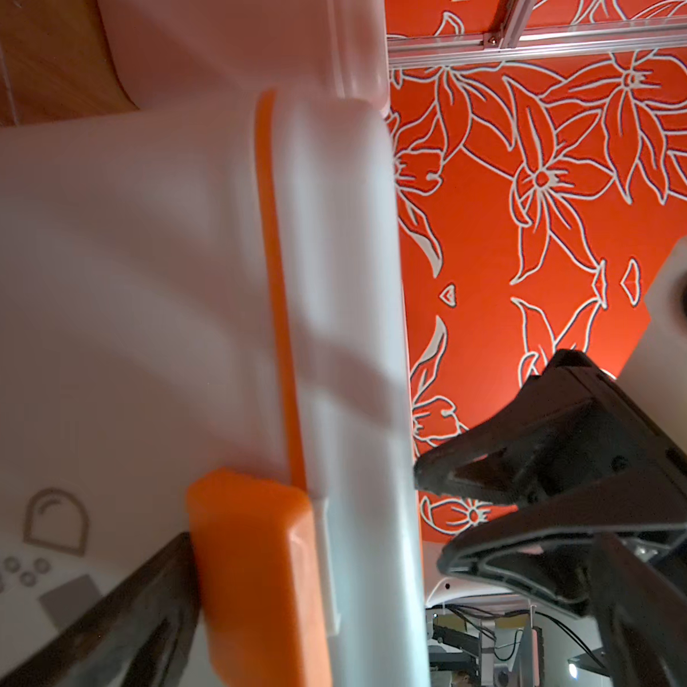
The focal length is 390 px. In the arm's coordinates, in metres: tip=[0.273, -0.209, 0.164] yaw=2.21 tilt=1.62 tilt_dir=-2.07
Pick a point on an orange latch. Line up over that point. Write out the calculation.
Orange latch: pixel (256, 584)
Spot straight below the gripper: (71, 589)
Error right in the image ≈ -0.007 m, after correcting for the viewing angle (in raw pixels, the point is right of the landing spot)
Error up in the image ≈ -0.018 m
Image right, in the arm's axes = (cos(yaw), sin(yaw)) = (cos(2.21), sin(2.21)) = (-0.597, 0.803)
Image up, in the arm's axes = (-sin(yaw), cos(yaw)) = (-0.803, -0.597)
Move = error right * image right + error up * image up = -0.007 * (-0.597, 0.803) + (-0.018) * (-0.803, -0.597) = (0.019, 0.005) m
Goal = tip + move = (0.273, -0.209) + (0.019, 0.005) = (0.292, -0.204) m
Length of the move = sqrt(0.019^2 + 0.005^2) = 0.01965 m
Lined up to begin with (within 0.02 m)? 0.01965 < 0.02, so yes
